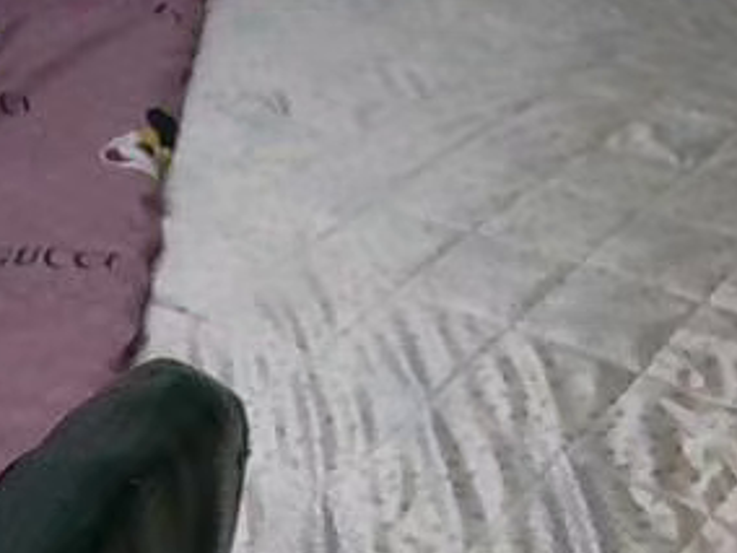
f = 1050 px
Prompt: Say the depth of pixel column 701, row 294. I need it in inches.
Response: ~28.3 inches

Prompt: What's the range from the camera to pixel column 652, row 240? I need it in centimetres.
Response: ~78.3 centimetres

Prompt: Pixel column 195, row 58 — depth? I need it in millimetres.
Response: ~1135 millimetres

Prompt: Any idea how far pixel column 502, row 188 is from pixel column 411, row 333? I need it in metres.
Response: ~0.211 metres

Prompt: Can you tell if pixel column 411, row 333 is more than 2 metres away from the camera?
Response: nope

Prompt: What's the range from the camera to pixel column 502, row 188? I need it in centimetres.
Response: ~86.9 centimetres

